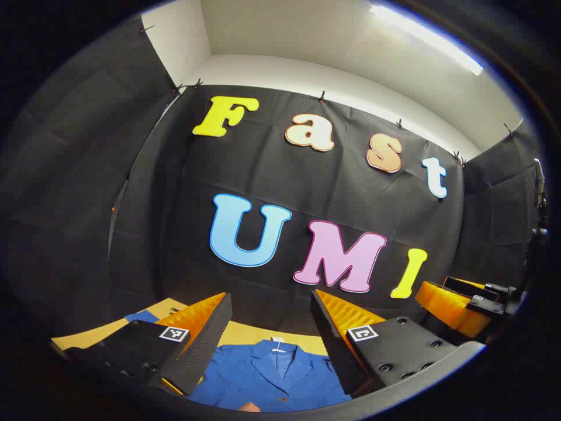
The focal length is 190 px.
the yellow table located at (241, 333) depth (from camera): 23.5 inches.
farther from camera (pixel (345, 80) vs the black cloth wall located at (305, 187)): Pixel (345, 80).
the yellow table located at (241, 333) → the black cloth wall located at (305, 187) length: 29.6 inches.
lens-to-pixel (405, 117) distance: 34.8 inches.
pixel (128, 280) to pixel (345, 80) straight line: 74.0 inches.
direct distance pixel (362, 156)–pixel (405, 117): 23.7 inches.
pixel (194, 140)–pixel (159, 307) distance: 35.0 inches.
depth of pixel (194, 140): 30.2 inches.
